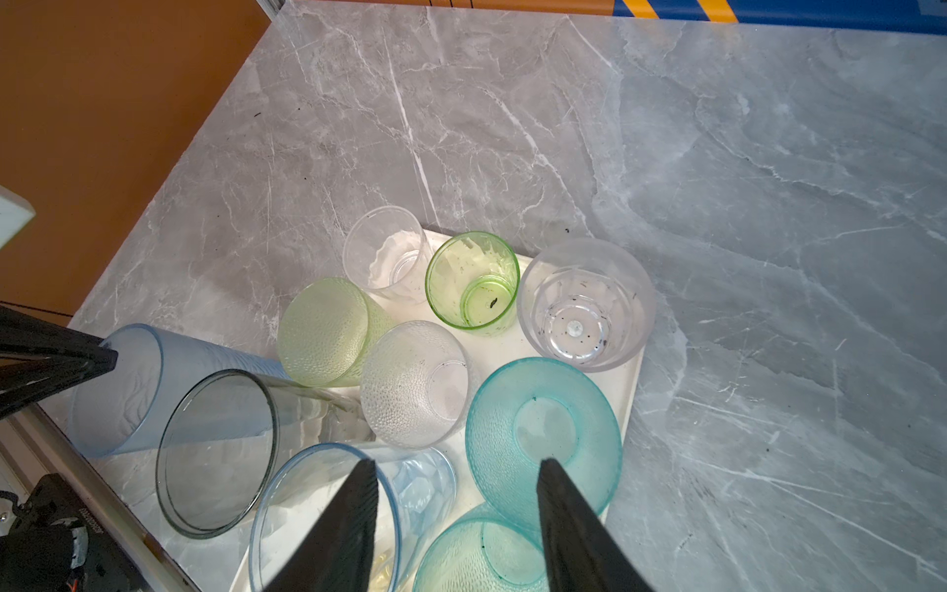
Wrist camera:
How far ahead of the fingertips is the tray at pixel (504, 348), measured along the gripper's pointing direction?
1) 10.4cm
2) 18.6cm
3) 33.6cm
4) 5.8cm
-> 2
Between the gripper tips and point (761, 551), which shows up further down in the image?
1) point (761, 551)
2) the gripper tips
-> 1
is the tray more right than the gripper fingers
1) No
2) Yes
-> 2
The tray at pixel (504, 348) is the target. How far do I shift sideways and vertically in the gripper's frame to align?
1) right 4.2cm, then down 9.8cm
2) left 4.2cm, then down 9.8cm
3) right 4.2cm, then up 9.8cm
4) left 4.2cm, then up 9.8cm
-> 1
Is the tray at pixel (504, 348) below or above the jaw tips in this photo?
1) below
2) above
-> 2
